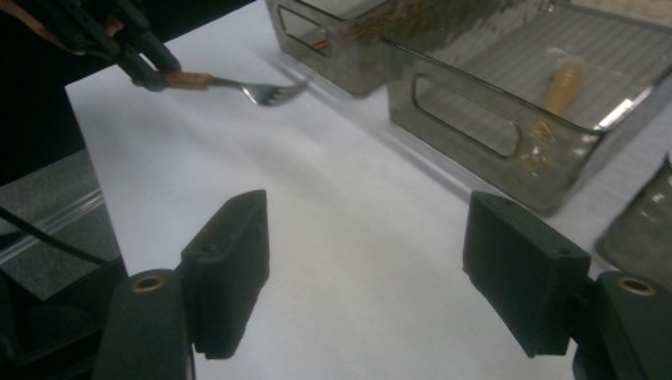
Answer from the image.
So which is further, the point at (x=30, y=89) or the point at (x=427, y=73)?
My answer is the point at (x=30, y=89).
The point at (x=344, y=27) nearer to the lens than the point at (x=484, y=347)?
Nope.
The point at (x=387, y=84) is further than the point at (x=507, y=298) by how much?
Something like 190 millimeters.
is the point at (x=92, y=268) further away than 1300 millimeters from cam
Nope.
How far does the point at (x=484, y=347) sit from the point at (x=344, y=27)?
My estimate is 241 millimeters.
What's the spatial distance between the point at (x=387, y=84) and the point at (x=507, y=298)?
~219 millimeters
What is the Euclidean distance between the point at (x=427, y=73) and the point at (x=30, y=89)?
Estimated: 1240 millimeters.
